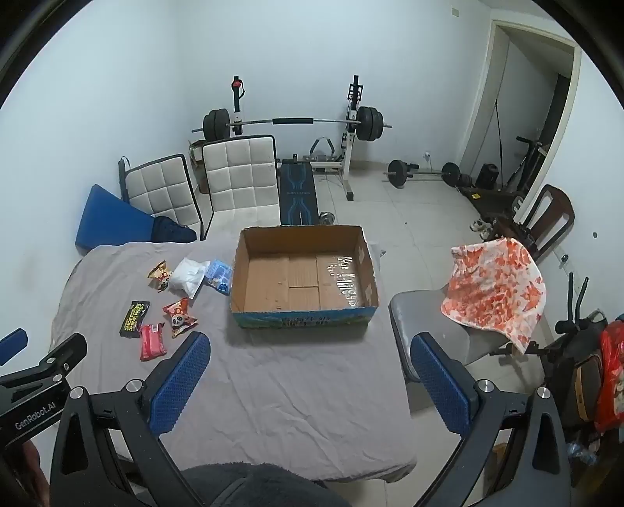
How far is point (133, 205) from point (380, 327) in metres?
1.274

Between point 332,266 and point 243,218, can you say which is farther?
point 243,218

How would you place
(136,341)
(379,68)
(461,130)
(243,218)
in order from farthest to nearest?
(461,130)
(379,68)
(243,218)
(136,341)

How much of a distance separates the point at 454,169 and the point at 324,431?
8.957 feet

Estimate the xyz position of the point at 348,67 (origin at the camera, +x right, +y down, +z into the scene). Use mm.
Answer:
(328, -1639, 1507)

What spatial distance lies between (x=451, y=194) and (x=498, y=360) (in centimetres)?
179.3

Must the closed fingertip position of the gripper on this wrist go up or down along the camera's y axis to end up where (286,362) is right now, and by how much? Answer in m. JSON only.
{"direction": "down", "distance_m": 0.188}

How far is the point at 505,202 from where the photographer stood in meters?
2.054

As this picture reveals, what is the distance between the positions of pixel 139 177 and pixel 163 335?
0.890 meters

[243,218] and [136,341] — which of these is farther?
[243,218]

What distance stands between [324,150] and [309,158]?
164mm

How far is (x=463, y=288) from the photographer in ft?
2.840

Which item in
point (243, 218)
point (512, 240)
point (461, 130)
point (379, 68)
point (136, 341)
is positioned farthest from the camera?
point (461, 130)

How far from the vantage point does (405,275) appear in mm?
1519

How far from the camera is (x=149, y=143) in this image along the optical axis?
1.106 metres

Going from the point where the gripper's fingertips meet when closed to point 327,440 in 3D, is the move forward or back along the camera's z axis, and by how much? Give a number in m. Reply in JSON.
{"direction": "forward", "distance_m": 0.270}

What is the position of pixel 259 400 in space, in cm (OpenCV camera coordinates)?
(-10.8, 29.4, 44.9)

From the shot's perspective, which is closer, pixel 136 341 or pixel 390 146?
pixel 136 341

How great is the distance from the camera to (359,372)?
498 mm

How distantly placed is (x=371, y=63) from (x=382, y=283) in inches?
76.48

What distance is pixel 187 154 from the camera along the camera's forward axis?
174.2 cm

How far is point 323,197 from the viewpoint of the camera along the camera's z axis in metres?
2.038

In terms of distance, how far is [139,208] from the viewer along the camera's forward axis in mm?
1031

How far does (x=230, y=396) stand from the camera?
0.448 m

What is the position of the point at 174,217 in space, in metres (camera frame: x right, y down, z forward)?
(-0.742, -0.249, 1.157)

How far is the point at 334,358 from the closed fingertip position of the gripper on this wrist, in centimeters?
43.5

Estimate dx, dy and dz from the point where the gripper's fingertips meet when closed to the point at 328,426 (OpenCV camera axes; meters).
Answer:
(0.039, 0.305, 0.289)
